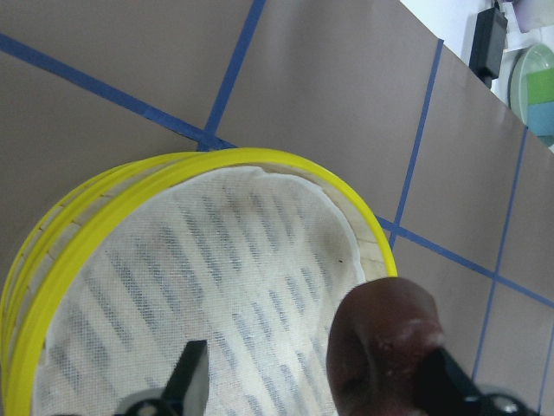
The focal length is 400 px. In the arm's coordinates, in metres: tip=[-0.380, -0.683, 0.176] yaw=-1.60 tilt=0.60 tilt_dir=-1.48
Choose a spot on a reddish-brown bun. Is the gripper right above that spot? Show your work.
Reddish-brown bun: at (385, 328)
Going straight down, the gripper lands at: (219, 306)
Gap right in the image ≈ 0.018 m
Gap up in the image ≈ 0.013 m, after correcting for the viewing angle (in raw pixels, the point is below the landing spot)
Image right, in the arm's axes = (cos(yaw), sin(yaw)) = (cos(-1.60), sin(-1.60)) = (-0.029, -1.000)
Image up, in the arm's axes = (-sin(yaw), cos(yaw)) = (1.000, -0.029)
Move = gap right × image right + gap up × image up = 0.018 × (-0.029, -1.000) + 0.013 × (1.000, -0.029) = (0.012, -0.018) m
Target = tip + move = (-0.380, -0.683) + (0.012, -0.018) = (-0.368, -0.701) m
Distance to move = √(0.012² + (-0.018)²) = 0.022 m
Lined up (within 0.02 m)? 0.022 ≥ 0.02, so no
